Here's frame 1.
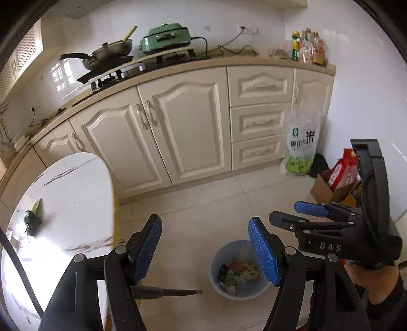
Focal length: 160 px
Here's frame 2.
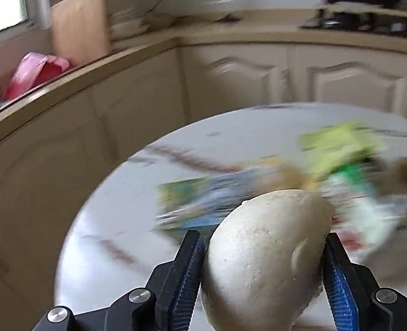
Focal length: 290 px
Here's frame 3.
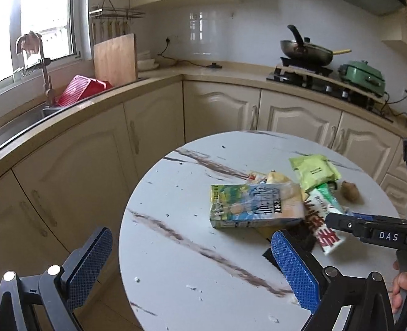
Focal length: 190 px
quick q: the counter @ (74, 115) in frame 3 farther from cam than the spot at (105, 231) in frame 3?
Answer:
yes
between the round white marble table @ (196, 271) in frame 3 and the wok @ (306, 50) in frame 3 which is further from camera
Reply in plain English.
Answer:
That's the wok.
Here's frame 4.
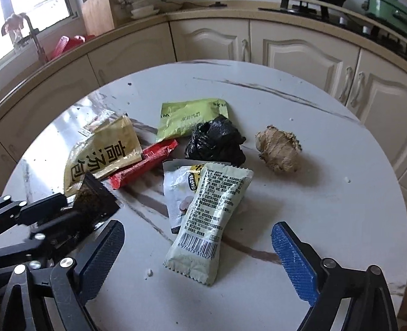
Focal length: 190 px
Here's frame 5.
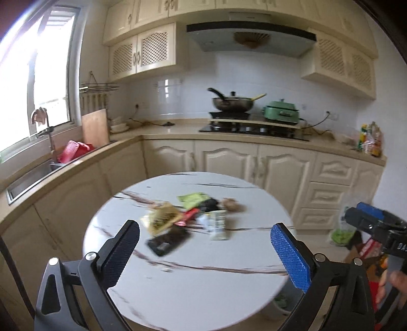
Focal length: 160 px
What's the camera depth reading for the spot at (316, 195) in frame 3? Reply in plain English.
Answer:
I'd say 266 millimeters.
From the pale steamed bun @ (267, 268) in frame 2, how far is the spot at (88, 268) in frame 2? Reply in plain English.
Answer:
Just about 211 millimeters.
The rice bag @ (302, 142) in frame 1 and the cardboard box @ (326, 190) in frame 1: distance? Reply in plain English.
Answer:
roughly 357 millimeters
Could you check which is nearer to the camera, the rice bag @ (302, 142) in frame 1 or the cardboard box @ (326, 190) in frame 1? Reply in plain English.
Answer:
The cardboard box is closer to the camera.
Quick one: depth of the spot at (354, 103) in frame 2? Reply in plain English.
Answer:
Roughly 757 millimeters.
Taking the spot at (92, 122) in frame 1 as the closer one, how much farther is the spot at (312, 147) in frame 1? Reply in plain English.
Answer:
The spot at (312, 147) in frame 1 sits 288 millimeters further back.
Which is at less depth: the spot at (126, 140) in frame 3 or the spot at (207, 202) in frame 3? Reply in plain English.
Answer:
I'd say the spot at (207, 202) in frame 3.
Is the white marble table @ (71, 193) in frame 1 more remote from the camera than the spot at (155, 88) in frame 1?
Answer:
no
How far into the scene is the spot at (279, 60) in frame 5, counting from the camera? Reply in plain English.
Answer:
Somewhere near 1064 millimeters.
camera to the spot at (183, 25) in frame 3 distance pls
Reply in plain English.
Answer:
Maybe 1202 millimeters.
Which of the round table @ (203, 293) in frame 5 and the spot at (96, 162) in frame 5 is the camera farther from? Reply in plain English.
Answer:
It would be the spot at (96, 162) in frame 5.
